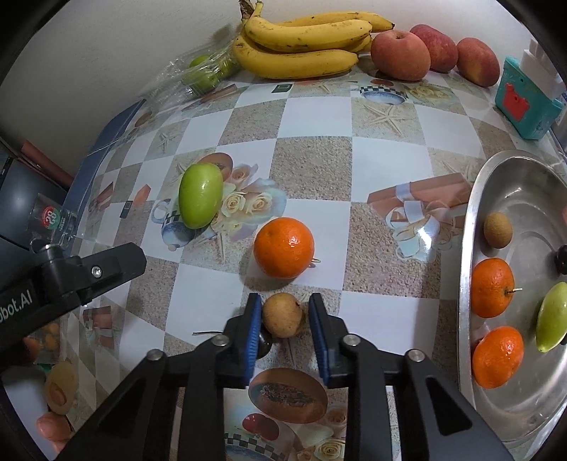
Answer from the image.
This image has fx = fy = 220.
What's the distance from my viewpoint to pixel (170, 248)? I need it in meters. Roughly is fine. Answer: About 0.18 m.
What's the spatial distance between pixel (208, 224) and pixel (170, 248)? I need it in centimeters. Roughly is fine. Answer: About 5 cm.
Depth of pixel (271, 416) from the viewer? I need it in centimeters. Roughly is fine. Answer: About 11 cm.
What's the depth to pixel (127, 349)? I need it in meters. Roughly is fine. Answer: About 0.16 m.
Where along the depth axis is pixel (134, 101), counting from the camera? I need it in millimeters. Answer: About 394 mm.
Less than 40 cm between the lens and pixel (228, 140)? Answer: Yes.
